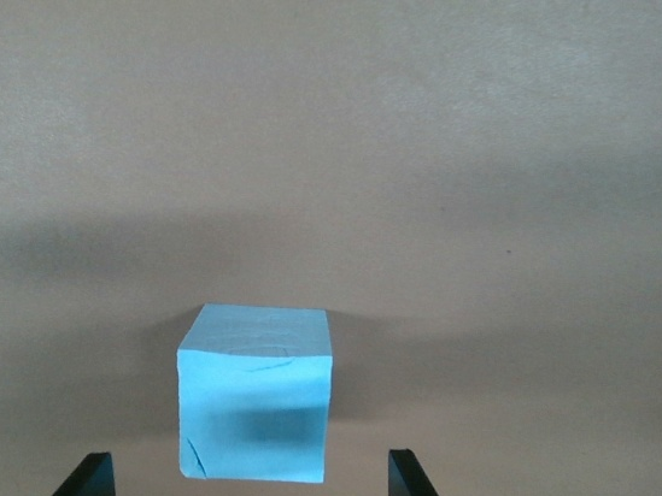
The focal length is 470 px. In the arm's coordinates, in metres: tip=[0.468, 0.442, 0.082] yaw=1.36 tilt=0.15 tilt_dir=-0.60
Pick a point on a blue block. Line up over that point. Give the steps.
Blue block: at (253, 364)
Going straight down, the gripper lands at: (257, 428)
Error right in the picture ≈ -0.001 m
Error up in the picture ≈ 0.027 m
Picture right, in the arm's axes = (cos(yaw), sin(yaw)) = (cos(1.36), sin(1.36)) = (0.209, 0.978)
Picture up, in the arm's axes = (-sin(yaw), cos(yaw)) = (-0.978, 0.209)
Move = error right × picture right + error up × picture up = -0.001 × (0.209, 0.978) + 0.027 × (-0.978, 0.209) = (-0.027, 0.005) m
Target = tip + move = (0.468, 0.442) + (-0.027, 0.005) = (0.441, 0.447) m
Distance to move = √((-0.027)² + 0.005²) = 0.027 m
Lined up already (within 0.02 m)? 0.027 ≥ 0.02, so no
